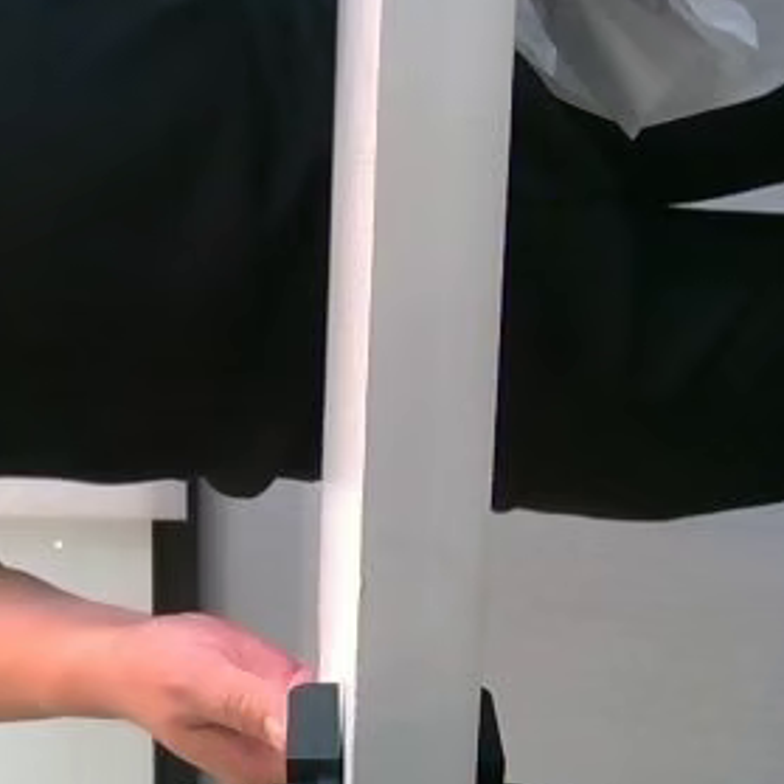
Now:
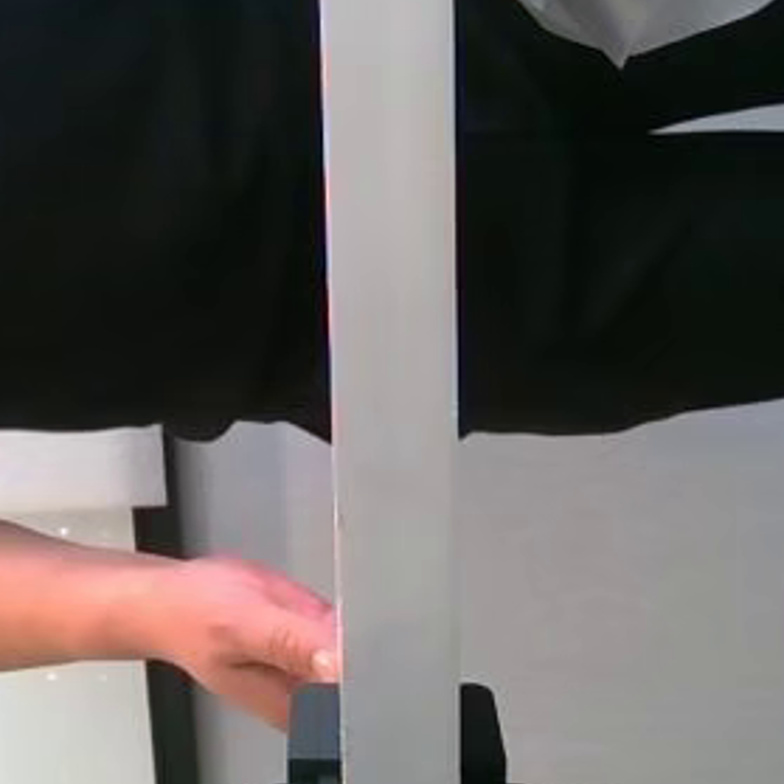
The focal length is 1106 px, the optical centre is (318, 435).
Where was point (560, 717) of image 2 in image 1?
[559, 756]
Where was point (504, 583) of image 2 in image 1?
[512, 618]
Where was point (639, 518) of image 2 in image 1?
[649, 563]
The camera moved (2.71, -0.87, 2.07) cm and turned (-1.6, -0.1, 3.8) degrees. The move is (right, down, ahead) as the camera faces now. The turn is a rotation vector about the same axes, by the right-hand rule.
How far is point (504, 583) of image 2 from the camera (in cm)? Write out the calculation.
Same point in image 1: (512, 618)
Lens distortion: small
Without the rotation = (512, 618) rotated by (1.6, 0.1, -3.8) degrees = (524, 573)
Disparity in x = 524 - 504 = 20 px
Pixels from centre = 524 - 318 = 206 px
Depth = (focal length × move right - pixels from centre × move ahead) / disparity = (1106 × 2.71 - 206 × 2.07) / 20 = (2997.26 - 426.42) / 20 = 2570.84 / 20 = 128.5 cm
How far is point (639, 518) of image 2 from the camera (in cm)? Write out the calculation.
Same point in image 1: (649, 563)
Lens distortion: small
Without the rotation = (649, 563) rotated by (1.6, 0.1, -3.8) degrees = (657, 510)
Disparity in x = 657 - 639 = 18 px
Pixels from centre = 657 - 318 = 339 px
Depth = (focal length × move right - pixels from centre × move ahead) / disparity = (1106 × 2.71 - 339 × 2.07) / 18 = (2997.26 - 701.73) / 18 = 2295.53 / 18 = 127.5 cm
